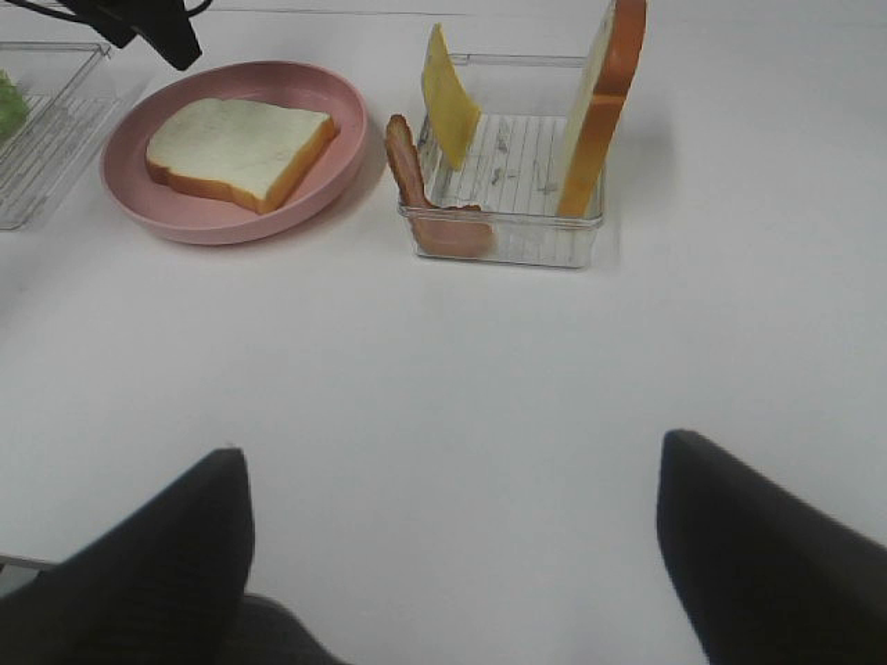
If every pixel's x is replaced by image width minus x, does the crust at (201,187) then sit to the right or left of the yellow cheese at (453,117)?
right

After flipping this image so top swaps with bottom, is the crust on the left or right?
left

